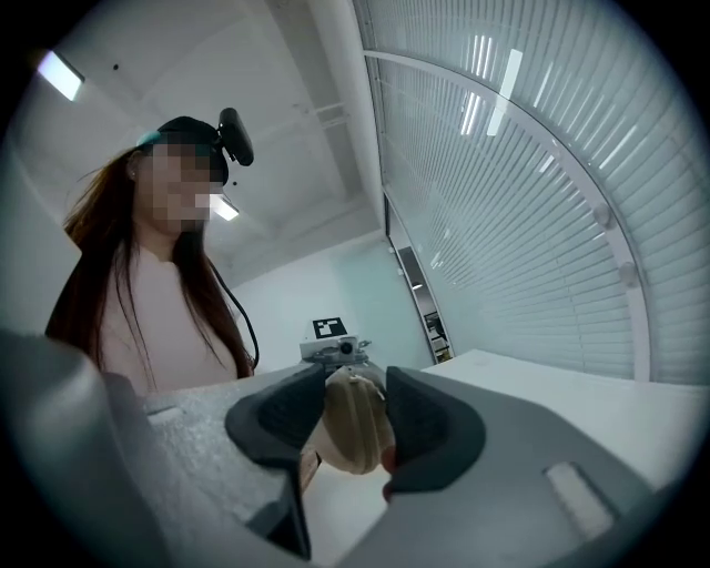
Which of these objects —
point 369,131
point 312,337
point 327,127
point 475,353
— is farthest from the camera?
point 327,127

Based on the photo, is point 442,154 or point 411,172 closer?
point 442,154

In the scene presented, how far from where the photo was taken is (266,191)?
2312 millimetres

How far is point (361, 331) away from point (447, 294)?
145.6 cm

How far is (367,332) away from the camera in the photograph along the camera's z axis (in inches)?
84.38

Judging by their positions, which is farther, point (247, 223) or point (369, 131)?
point (247, 223)

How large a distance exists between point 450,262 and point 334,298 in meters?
1.795

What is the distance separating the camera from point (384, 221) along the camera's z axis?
6.837ft

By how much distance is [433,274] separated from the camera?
107.1 cm

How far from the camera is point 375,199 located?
6.769 feet

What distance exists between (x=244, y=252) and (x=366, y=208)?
8.590 ft

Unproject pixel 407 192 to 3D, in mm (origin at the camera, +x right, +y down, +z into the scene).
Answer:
(347, -608, 1028)

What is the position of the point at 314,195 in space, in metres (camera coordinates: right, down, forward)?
(-0.751, -1.548, 2.756)

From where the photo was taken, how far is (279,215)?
2.888 m

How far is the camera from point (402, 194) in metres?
1.140

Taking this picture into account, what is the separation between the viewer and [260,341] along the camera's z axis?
8.472ft

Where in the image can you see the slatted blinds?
(534,188)

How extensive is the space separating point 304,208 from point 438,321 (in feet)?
9.520
